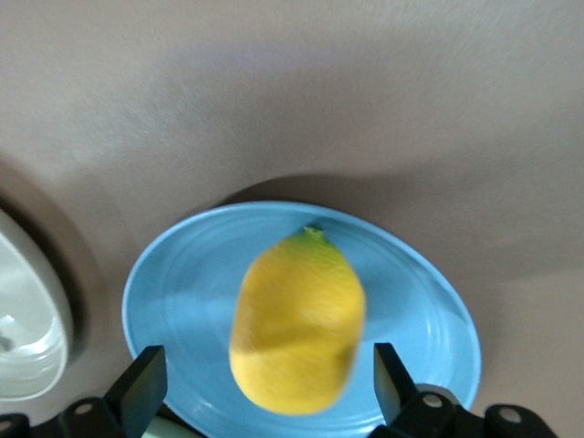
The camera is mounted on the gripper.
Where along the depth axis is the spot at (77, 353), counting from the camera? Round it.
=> ~29cm.
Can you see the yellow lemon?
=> Yes.
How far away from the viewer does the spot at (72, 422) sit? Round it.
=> ~10cm.
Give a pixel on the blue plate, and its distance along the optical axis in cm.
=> (172, 291), 22cm
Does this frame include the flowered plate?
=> No.
